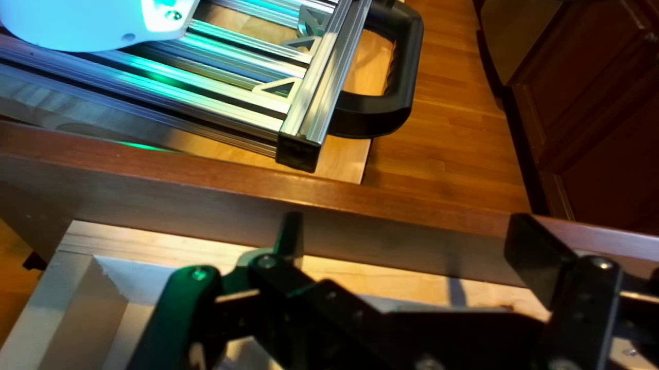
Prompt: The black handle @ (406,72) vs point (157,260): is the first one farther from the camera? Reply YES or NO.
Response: YES

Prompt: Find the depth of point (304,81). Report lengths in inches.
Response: 14.5 in

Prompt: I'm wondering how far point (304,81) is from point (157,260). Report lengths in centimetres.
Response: 23.6 cm

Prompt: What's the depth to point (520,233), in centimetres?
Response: 15.0 cm

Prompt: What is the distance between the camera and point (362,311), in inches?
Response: 3.4 in

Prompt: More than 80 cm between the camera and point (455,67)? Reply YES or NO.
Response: YES

